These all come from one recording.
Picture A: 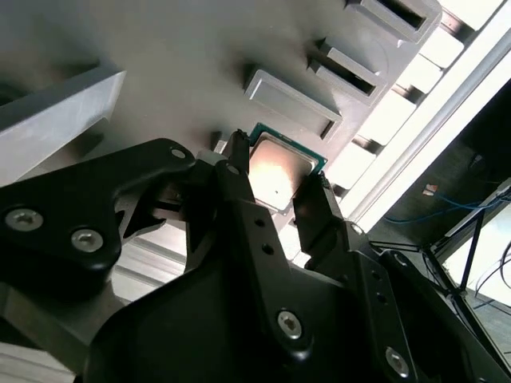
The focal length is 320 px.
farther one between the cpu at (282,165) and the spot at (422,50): The spot at (422,50).
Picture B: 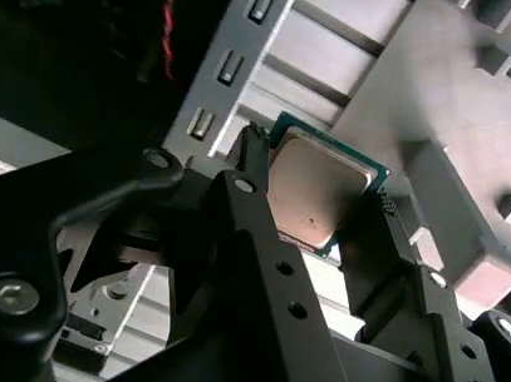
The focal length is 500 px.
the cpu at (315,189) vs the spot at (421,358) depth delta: 0.05 metres.
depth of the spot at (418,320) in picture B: 0.10 metres.
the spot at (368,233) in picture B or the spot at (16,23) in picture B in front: The spot at (368,233) in picture B.
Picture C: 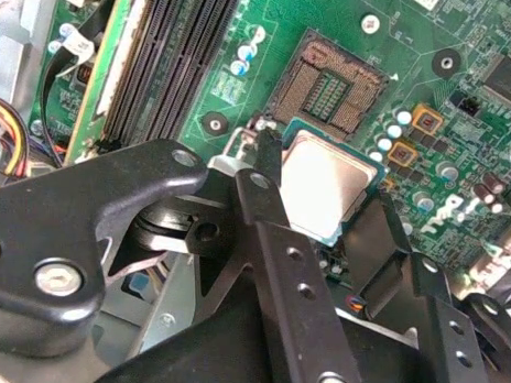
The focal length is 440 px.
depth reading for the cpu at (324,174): 0.15 metres.
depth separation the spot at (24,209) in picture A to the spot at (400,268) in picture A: 0.04 metres.
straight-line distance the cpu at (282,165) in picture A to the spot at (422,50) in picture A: 0.11 metres.
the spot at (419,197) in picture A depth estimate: 1.23 metres.
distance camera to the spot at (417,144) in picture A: 0.21 metres.
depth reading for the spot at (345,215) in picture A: 0.24 metres.
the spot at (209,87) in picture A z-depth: 0.19 metres.
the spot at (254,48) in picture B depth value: 0.16 metres.
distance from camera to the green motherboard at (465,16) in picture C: 0.17 metres.
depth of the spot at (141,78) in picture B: 0.18 metres.
